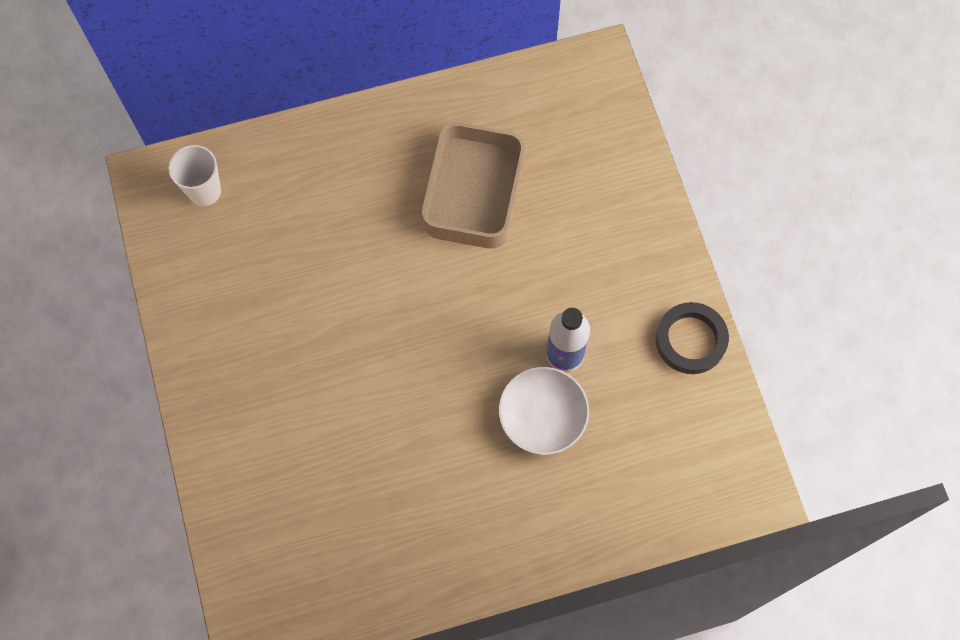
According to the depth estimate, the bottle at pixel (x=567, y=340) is six feet from the camera.
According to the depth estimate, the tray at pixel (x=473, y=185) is seven feet from the camera.
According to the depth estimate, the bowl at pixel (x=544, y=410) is six feet from the camera.
